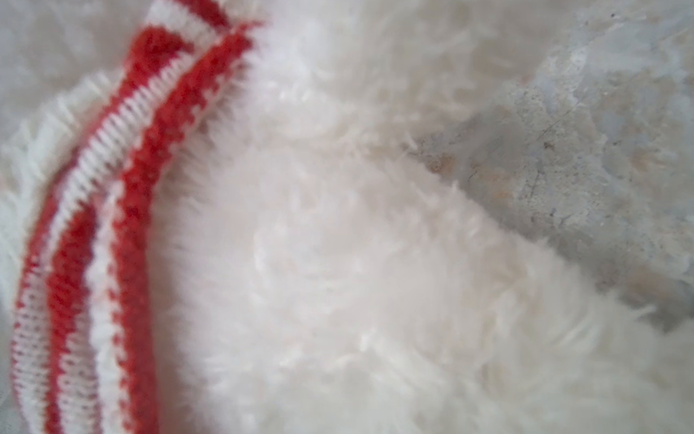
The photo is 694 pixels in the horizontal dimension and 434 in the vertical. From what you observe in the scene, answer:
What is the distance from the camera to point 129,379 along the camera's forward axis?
7.5 cm

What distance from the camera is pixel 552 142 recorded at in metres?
0.17

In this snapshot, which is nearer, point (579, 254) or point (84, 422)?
point (84, 422)

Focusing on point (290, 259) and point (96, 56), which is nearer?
point (290, 259)

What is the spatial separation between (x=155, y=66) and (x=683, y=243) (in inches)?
6.53

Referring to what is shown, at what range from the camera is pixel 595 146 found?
15.7cm

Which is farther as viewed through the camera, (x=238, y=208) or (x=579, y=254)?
(x=579, y=254)

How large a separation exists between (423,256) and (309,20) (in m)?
0.05

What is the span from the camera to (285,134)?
8.6 centimetres

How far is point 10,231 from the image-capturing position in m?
0.09

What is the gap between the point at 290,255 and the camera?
0.08 metres

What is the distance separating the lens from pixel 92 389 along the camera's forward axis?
0.08 meters

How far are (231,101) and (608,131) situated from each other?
152 millimetres

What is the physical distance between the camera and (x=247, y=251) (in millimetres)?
81

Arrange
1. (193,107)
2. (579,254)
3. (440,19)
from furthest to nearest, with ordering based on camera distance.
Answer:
(579,254) > (193,107) > (440,19)

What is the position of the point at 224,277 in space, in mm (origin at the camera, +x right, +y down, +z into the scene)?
(-27, 13, 80)

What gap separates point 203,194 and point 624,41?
19.8cm

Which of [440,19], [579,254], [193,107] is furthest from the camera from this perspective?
[579,254]

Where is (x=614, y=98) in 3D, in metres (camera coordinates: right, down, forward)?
(0.115, -0.046, 0.166)

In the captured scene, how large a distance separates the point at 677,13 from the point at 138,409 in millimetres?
248

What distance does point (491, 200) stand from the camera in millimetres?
163

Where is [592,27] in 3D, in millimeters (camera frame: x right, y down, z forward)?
(119, -83, 194)

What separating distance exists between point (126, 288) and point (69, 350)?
0.068 ft
